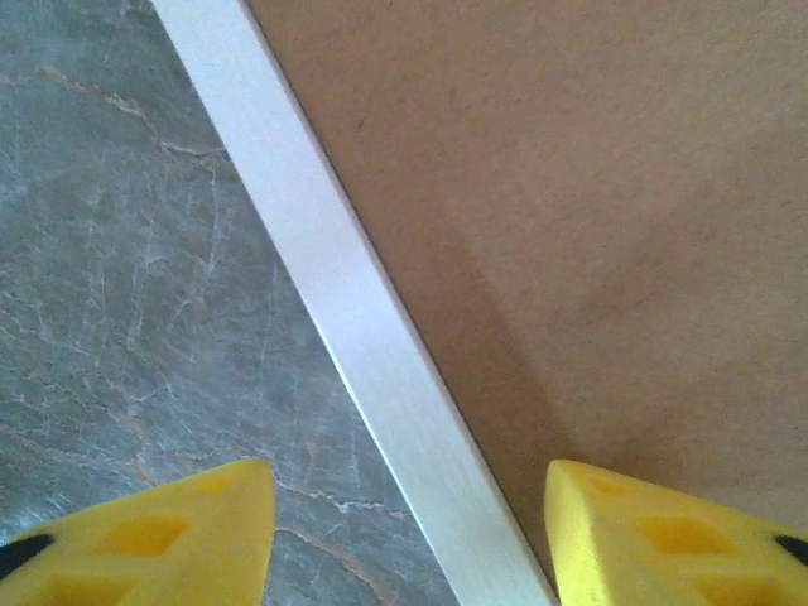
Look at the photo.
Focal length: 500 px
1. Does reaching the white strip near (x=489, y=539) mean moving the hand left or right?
I'd say right.
